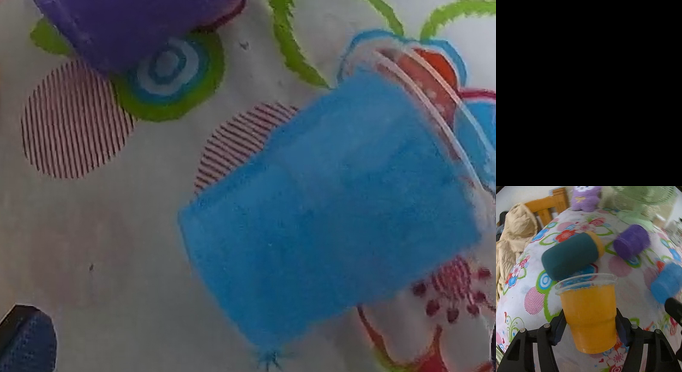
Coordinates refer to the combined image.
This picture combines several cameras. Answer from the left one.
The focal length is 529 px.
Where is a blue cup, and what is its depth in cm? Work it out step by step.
Location: (328, 205)
Endpoints: (208, 289), (449, 134)
Apparent span = √((449 - 208)² + (289 - 134)²) = 287 px
Actual span ≈ 7.5 cm
Distance = focal length · actual span / apparent span = 529 · 7.5 / 287 = 13.8 cm
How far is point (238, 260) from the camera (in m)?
0.136
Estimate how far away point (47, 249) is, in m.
0.189
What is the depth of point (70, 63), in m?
0.222
